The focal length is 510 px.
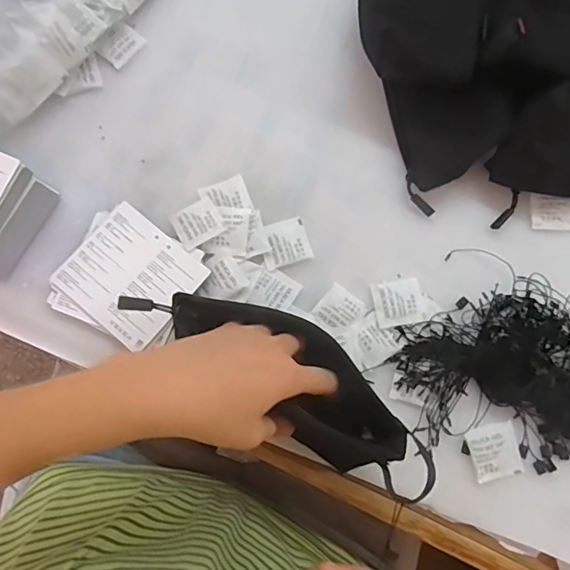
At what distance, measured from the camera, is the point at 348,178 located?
45.2cm

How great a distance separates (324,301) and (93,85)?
29.3 centimetres

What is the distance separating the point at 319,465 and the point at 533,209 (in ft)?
0.949

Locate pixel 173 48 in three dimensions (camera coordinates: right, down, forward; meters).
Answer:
(-0.105, -0.224, 0.478)

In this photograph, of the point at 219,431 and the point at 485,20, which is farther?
the point at 485,20

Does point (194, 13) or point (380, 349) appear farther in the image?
point (194, 13)

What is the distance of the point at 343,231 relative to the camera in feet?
1.439

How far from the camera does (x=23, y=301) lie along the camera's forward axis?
42.8cm

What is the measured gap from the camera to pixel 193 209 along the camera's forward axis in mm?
439

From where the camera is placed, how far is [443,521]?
15.80 inches

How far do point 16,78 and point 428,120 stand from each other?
1.176ft

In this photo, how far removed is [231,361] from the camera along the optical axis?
11.99 inches

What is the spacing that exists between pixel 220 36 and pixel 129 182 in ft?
0.550

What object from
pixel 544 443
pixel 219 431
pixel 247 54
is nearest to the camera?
pixel 219 431

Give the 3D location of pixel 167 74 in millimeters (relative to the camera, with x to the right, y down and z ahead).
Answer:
(-110, -197, 472)

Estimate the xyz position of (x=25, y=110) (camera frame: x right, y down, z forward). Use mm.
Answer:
(-233, -157, 453)

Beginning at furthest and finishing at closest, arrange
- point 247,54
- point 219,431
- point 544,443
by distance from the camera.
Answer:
1. point 247,54
2. point 544,443
3. point 219,431

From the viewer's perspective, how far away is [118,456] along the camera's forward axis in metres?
0.468

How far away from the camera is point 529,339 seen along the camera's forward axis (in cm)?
40.8

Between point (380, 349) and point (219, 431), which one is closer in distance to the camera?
point (219, 431)

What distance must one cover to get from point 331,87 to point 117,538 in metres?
0.416

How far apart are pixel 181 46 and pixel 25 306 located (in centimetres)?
27.7

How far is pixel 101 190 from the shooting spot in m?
0.448
